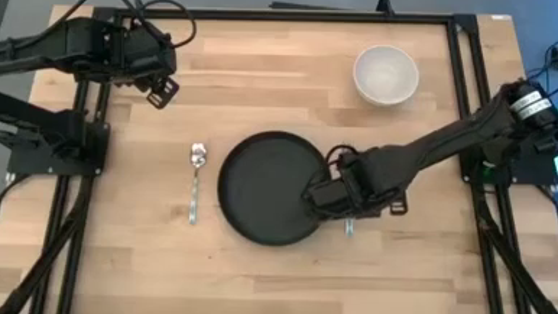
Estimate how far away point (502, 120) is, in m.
0.637
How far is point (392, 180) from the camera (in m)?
0.667
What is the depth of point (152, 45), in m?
0.677
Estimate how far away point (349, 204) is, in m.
0.728
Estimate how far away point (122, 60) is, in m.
0.678
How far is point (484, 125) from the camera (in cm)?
64.6
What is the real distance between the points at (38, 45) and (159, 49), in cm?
16.6
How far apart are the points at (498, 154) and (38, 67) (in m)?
0.826
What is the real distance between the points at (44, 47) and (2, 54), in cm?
6.2
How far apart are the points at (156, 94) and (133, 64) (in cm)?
12.2
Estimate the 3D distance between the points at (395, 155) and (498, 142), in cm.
32.4
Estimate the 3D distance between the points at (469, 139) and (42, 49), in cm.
61.0
